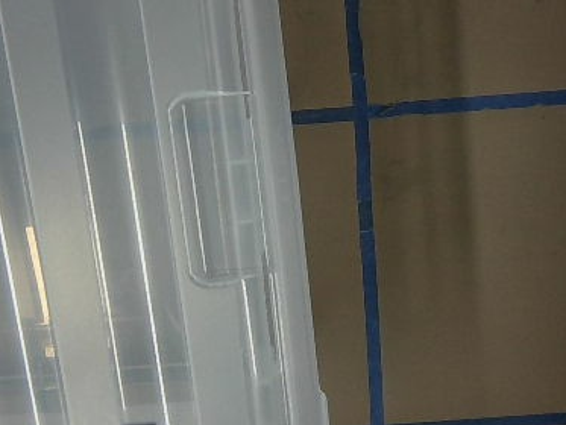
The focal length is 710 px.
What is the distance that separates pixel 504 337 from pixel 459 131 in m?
0.156

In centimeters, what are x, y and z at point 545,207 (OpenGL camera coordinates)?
(18.5, 0.4, -49.0)

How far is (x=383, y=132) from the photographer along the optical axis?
48.4cm

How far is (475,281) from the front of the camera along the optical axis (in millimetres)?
504

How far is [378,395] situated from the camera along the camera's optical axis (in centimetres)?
52.7

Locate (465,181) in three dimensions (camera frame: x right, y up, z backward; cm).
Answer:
(12.8, 2.2, -48.9)

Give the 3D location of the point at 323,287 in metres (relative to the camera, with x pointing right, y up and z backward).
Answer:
(0.030, -0.054, -0.511)

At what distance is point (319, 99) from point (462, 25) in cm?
10.8

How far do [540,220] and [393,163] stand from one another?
0.113 meters

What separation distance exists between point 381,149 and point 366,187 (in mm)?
29

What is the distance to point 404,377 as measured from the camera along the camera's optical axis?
0.523m

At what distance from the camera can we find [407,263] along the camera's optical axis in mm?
504

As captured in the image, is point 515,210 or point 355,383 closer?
point 515,210

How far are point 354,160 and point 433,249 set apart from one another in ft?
0.283

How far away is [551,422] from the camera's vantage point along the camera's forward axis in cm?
52.5

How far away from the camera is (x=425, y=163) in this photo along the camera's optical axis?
48.8 centimetres

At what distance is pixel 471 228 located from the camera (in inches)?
19.53

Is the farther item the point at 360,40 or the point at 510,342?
the point at 510,342

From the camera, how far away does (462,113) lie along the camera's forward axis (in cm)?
47.9

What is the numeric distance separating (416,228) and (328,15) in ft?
0.525
